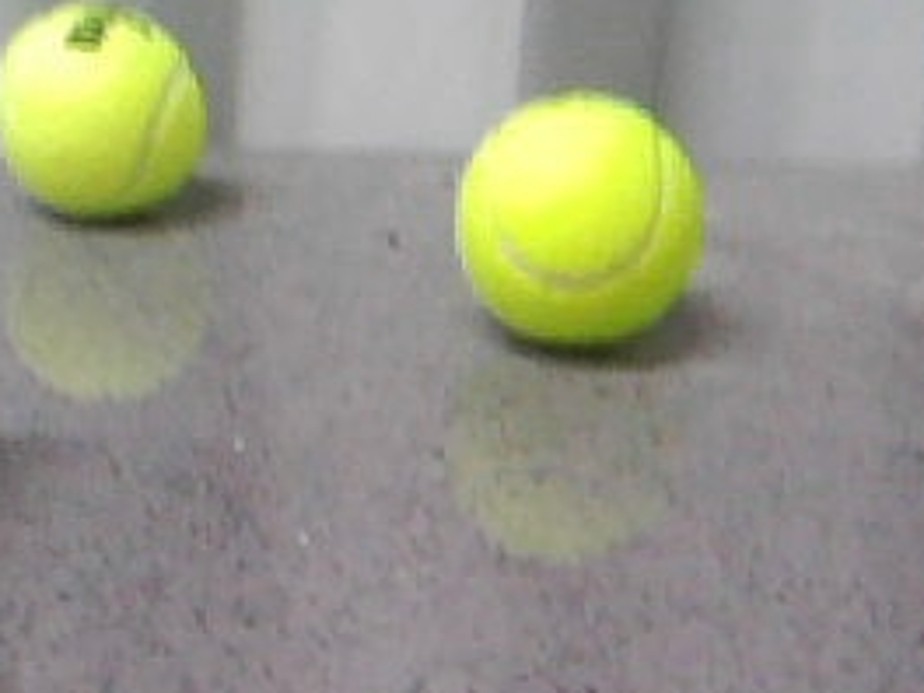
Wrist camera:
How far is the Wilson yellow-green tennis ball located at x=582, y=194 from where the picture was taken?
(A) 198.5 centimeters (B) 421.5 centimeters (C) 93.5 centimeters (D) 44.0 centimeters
D

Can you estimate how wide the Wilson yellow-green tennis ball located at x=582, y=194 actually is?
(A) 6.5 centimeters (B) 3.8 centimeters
A

